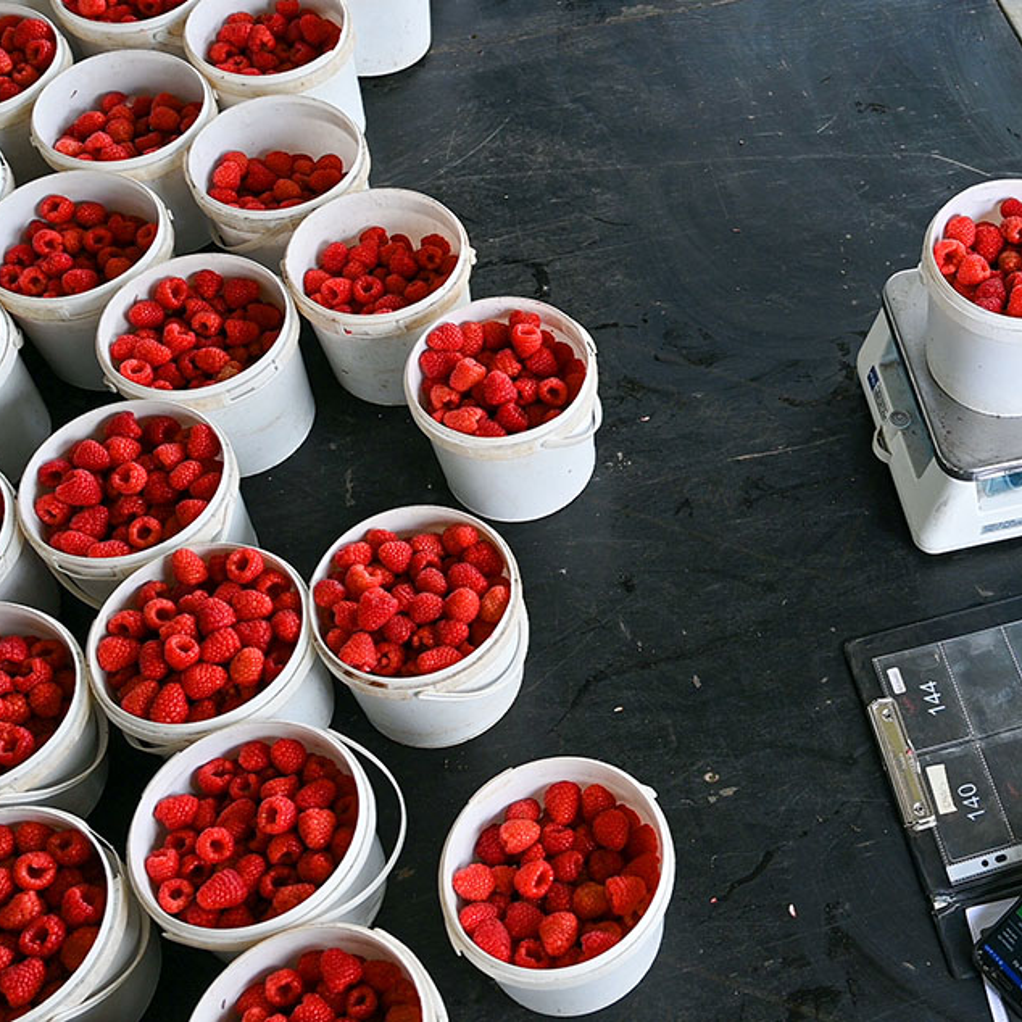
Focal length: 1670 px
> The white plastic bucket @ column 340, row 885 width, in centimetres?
Roughly 17.7 centimetres.
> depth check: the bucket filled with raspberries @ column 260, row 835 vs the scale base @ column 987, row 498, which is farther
The scale base.
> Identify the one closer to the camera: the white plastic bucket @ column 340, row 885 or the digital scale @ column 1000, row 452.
The white plastic bucket.
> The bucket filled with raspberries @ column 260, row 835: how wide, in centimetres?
Roughly 18.2 centimetres.
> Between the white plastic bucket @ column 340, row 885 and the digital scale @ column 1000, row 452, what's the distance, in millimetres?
Roughly 553 millimetres.
